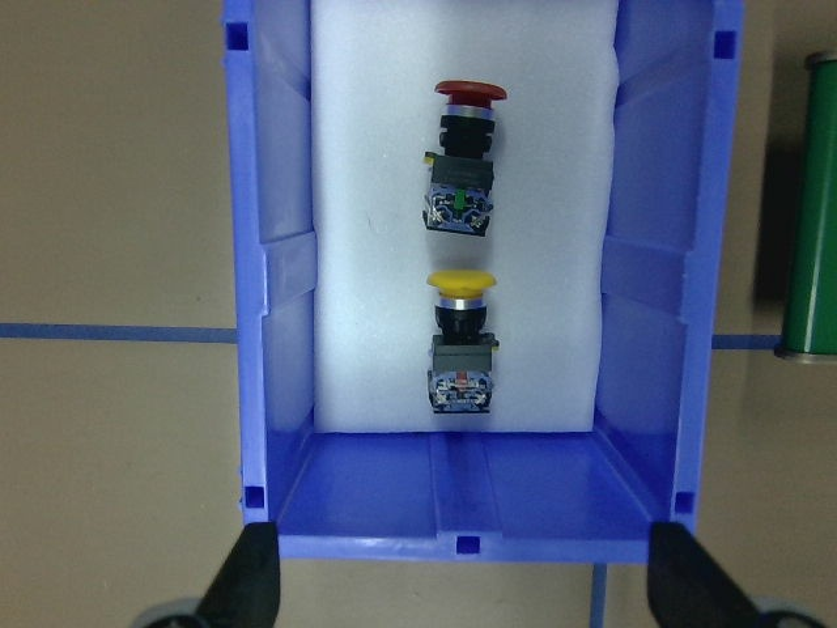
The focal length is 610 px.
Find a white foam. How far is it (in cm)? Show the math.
Pixel: (382, 52)
Edges: (315, 215), (606, 215)
Size in pixels = 606 - 315 = 291 px
True size ≈ 16.8 cm
Distance = focal length × true size / size in pixels = 610 × 16.8 / 291 = 35.2 cm
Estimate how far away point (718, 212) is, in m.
0.246
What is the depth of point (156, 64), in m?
0.364
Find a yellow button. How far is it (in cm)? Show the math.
Pixel: (458, 284)
Edges: (429, 284), (495, 284)
Size in pixels = 495 - 429 = 66 px
True size ≈ 3.6 cm
Distance = focal length × true size / size in pixels = 610 × 3.6 / 66 = 33.3 cm
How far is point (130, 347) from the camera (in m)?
0.395
